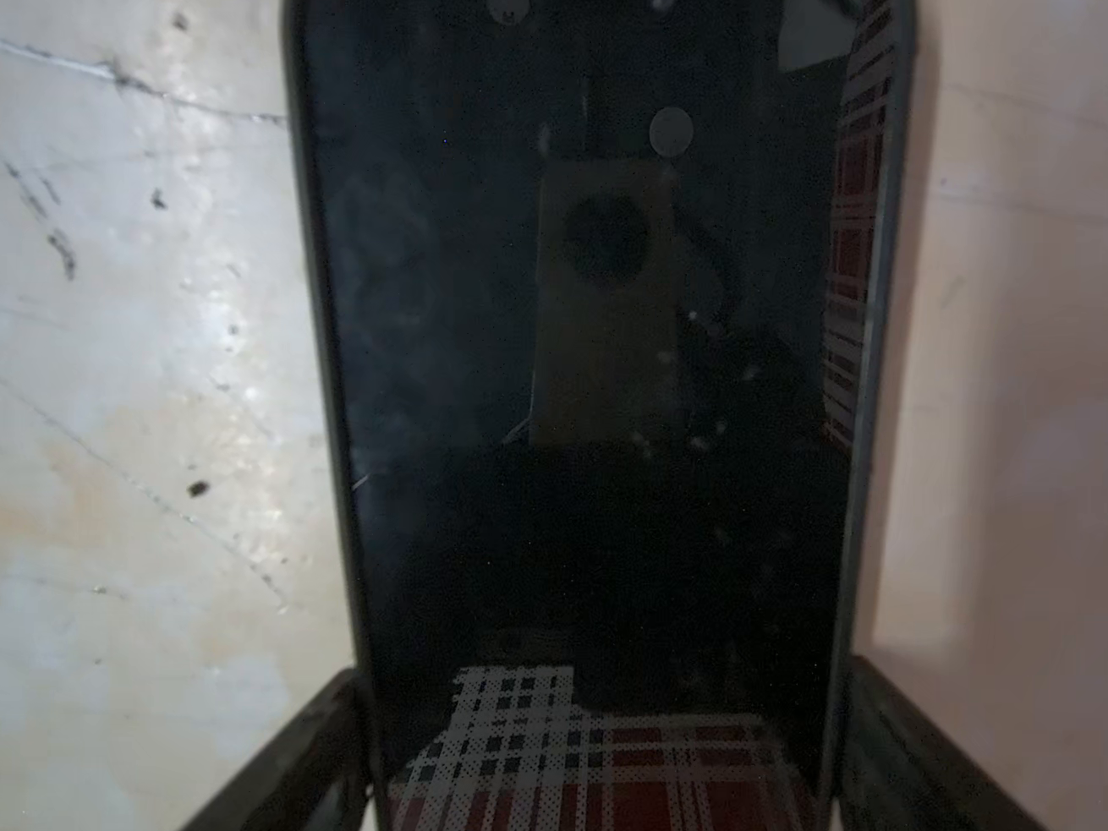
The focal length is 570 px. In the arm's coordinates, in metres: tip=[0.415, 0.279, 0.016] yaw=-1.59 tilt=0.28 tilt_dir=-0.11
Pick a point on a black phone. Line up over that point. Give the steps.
Black phone: at (597, 93)
Going straight down, the gripper lands at: (593, 710)
Offset right in the picture ≈ 0.001 m
Offset up in the picture ≈ 0.088 m
Picture right, in the arm's axes = (cos(yaw), sin(yaw)) = (cos(-1.59), sin(-1.59)) = (-0.019, -1.000)
Picture up, in the arm's axes = (-sin(yaw), cos(yaw)) = (1.000, -0.019)
Move = offset right · picture right + offset up · picture up = 0.001 · (-0.019, -1.000) + 0.088 · (1.000, -0.019) = (0.088, -0.003) m
Target = tip + move = (0.415, 0.279) + (0.088, -0.003) = (0.503, 0.276) m
Distance to move = √(0.088² + (-0.003)²) = 0.088 m
Lined up before moving (within 0.02 m)? 0.088 ≥ 0.02, so no
